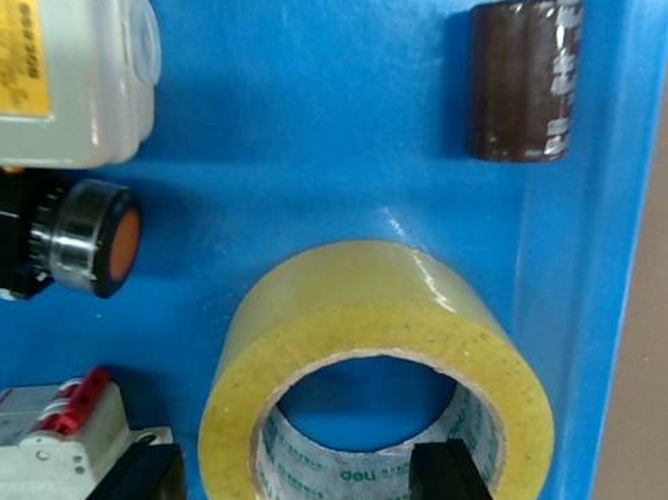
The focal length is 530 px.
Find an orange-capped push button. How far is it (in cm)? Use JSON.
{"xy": [75, 233], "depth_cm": 14.5}
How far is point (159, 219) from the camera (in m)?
0.178
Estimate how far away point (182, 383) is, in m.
0.204
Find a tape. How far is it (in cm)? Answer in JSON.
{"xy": [299, 334], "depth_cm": 14.4}
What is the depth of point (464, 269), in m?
0.191
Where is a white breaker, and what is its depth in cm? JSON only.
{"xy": [29, 457], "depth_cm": 16.9}
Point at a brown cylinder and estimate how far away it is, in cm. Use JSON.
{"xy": [524, 78], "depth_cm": 14.4}
